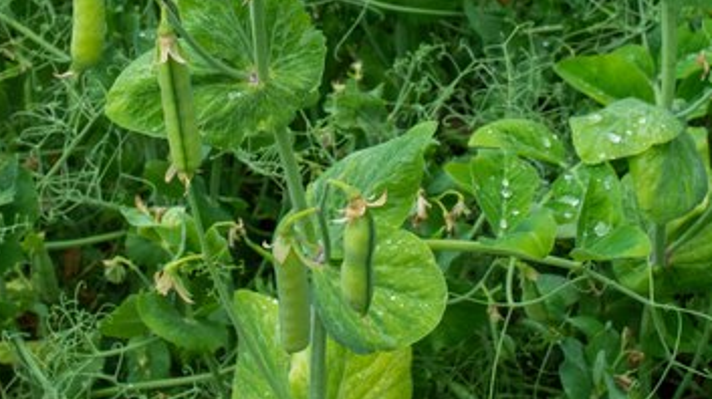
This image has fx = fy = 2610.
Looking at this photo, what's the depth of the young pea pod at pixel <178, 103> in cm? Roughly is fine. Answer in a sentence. The young pea pod at pixel <178, 103> lies at roughly 97cm from the camera.
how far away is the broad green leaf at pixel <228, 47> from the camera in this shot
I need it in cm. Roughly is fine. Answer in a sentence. The range from the camera to the broad green leaf at pixel <228, 47> is 100cm.
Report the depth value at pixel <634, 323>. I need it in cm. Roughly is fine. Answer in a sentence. From the lens, pixel <634, 323> is about 117cm away.
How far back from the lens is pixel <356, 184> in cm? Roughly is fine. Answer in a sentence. Pixel <356, 184> appears at a camera distance of 103cm.
